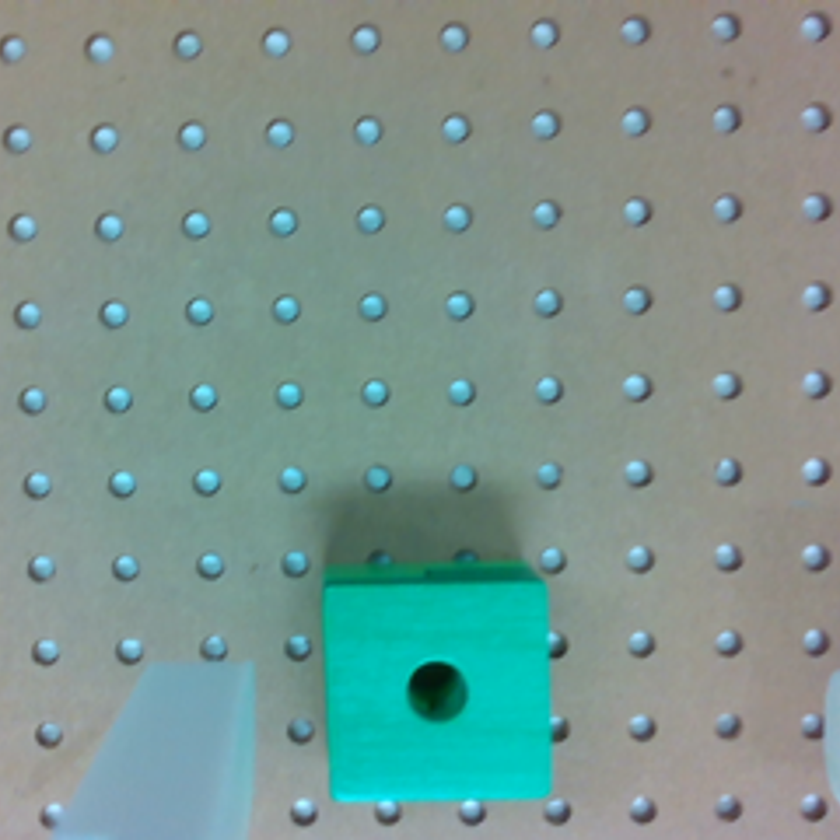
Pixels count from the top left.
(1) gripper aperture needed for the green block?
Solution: ~0.059 m
